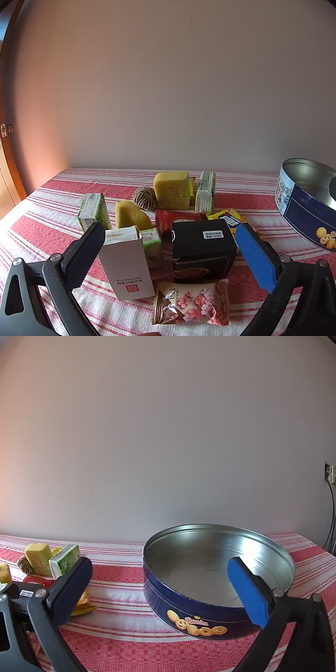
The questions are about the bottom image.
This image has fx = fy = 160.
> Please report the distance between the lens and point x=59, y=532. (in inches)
Around 15.3 in
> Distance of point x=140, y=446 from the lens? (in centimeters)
Around 36.2 cm
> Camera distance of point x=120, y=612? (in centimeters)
Around 18.2 cm
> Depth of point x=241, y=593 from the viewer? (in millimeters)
Around 81 mm
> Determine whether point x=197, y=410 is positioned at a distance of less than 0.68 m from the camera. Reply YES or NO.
YES
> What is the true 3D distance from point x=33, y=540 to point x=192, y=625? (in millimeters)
Around 481 mm
